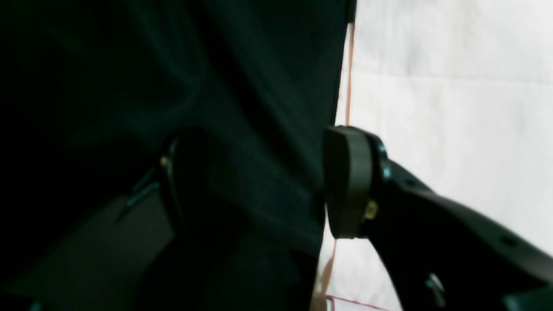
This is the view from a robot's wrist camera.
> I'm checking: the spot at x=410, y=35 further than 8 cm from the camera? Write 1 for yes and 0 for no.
1
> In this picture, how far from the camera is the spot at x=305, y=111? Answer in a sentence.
I'd say 19.2 cm.
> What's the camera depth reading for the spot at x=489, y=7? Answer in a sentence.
It's roughly 17.9 cm from the lens.
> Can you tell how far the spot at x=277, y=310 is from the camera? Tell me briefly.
Looks like 17.5 cm.
